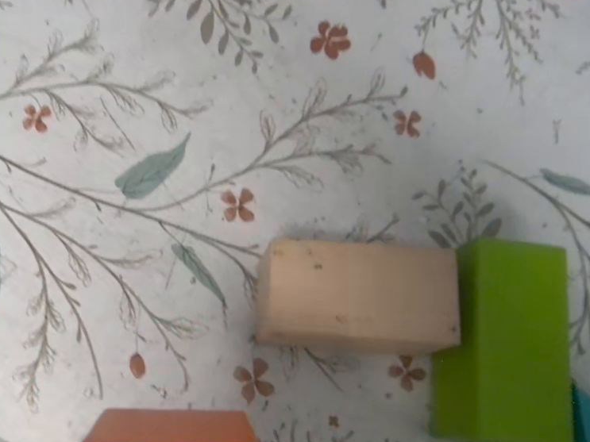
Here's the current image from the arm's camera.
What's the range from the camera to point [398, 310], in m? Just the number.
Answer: 0.176
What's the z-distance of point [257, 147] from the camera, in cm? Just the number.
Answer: 21.8
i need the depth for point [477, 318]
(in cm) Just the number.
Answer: 18.1
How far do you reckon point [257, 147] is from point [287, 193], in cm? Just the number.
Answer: 2.1
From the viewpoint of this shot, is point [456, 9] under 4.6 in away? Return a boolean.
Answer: false
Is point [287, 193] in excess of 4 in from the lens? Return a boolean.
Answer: true
